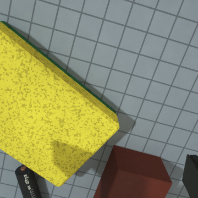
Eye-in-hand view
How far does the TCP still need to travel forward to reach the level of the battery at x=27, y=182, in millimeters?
50
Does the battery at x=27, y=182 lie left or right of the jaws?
left
